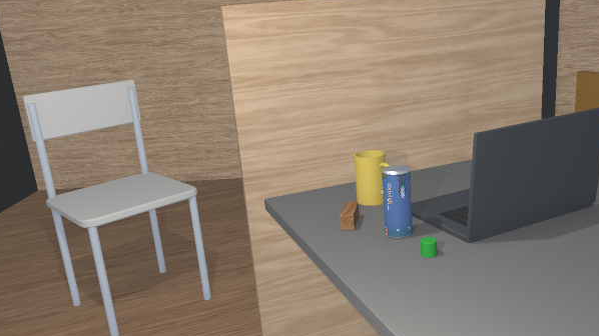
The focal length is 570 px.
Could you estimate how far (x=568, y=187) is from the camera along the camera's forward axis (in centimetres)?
110.0

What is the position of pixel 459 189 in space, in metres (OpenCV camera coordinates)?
(0.376, 0.051, 1.330)

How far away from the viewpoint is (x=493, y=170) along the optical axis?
0.999m

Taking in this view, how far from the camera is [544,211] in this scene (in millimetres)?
1092

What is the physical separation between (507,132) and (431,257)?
10.06 inches

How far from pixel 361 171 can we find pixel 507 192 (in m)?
0.340

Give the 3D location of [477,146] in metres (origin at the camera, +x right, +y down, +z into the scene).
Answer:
(0.304, -0.037, 0.965)

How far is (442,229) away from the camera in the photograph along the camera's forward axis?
3.609ft

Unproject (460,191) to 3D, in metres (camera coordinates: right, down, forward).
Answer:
(0.364, 0.053, 1.280)

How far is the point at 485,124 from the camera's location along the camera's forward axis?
69.38 inches

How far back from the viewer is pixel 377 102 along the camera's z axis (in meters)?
1.627

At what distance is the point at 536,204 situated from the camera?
107.6 cm

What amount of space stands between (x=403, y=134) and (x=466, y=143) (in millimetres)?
227

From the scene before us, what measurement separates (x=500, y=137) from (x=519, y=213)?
17.5 cm

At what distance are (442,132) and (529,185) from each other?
683 millimetres

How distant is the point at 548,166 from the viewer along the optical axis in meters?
1.056

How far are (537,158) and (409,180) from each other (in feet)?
0.780

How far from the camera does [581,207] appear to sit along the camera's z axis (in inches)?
44.77
